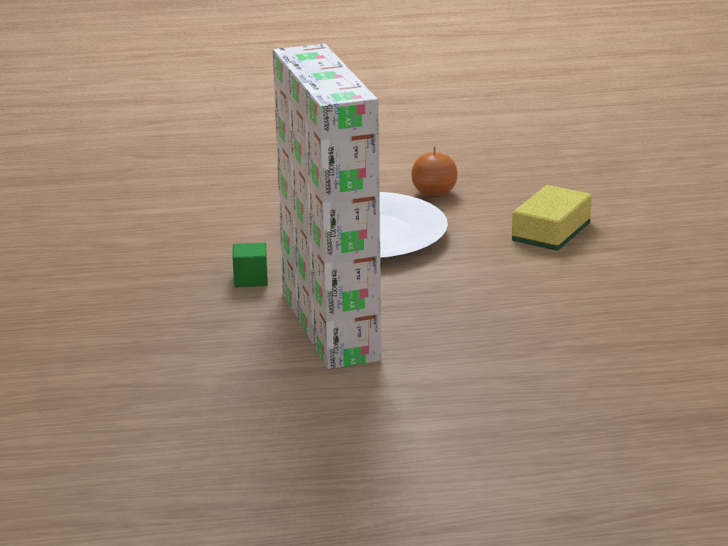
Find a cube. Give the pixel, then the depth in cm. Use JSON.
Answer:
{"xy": [249, 264], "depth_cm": 185.5}

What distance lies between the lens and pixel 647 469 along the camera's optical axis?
1.503 metres

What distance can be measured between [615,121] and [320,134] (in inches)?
34.82

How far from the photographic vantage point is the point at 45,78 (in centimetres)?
256.5

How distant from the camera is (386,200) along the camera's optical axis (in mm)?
2060

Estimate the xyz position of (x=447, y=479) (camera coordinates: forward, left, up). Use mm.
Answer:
(1493, -79, -194)

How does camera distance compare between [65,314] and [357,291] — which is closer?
[357,291]

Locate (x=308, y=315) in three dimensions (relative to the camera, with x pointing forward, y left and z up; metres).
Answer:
(1.735, 0.060, -0.046)

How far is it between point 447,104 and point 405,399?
35.16 inches

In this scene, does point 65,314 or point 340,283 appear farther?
point 65,314

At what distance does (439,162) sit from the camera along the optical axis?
6.800 feet

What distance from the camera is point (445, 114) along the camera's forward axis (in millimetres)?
2384

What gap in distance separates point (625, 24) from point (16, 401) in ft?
4.978

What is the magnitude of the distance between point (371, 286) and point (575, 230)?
0.419 metres

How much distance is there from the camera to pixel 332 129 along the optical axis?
1.571 metres

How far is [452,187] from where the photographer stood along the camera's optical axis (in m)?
2.090

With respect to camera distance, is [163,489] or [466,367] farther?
[466,367]

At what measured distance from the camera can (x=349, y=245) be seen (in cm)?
163.1
